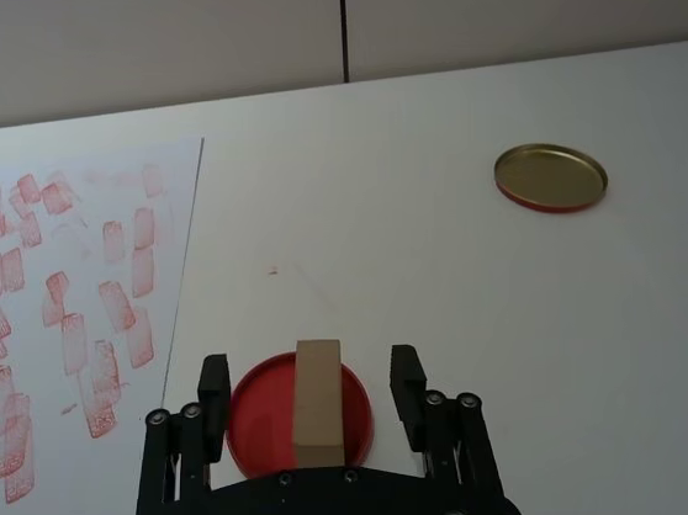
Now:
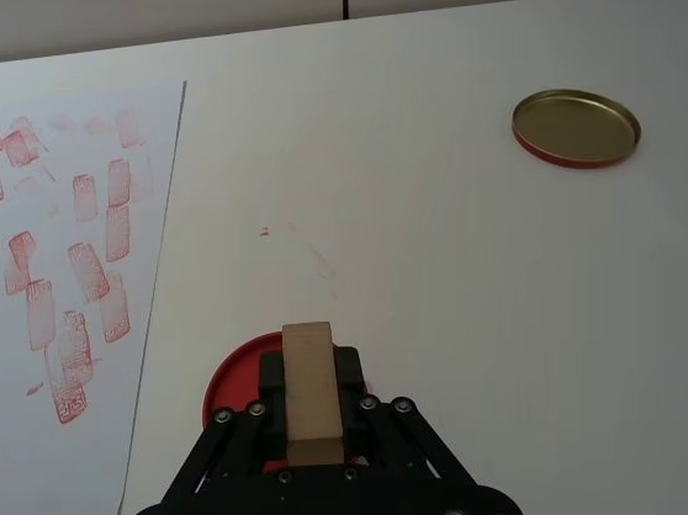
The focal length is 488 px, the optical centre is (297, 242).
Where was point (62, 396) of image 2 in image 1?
[93, 414]
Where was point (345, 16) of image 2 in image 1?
[346, 80]
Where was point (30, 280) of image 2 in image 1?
[64, 313]
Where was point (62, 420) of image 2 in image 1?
[93, 436]
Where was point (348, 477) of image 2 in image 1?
on the gripper
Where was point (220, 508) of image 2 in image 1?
on the gripper
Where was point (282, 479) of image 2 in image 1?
on the gripper
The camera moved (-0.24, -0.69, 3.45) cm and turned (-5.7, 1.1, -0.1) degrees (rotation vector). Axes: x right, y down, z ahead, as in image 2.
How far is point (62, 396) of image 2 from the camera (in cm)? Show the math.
In image 1: (93, 414)
Lens distortion: small
With the camera's turn undone = (93, 414) rotated by (5.7, -1.1, 0.1) degrees = (88, 362)
Parallax in y = 362 - 396 = -34 px
Pixels from centre = 362 - 242 = 120 px
Depth = (focal length * move down - pixels from centre * move ahead) / parallax = (488 * (-0.69) - 120 * 3.45) / (-34) = (-336.72 - 414) / (-34) = -750.72 / (-34) = 22.1 cm
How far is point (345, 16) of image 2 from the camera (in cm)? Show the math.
In image 1: (346, 80)
Lens distortion: small
With the camera's turn undone = (346, 80) rotated by (5.7, -1.1, 0.1) degrees = (339, 25)
Parallax in y = 25 - 16 = 9 px, too small to triangulate
Depth ~ 41.5 cm
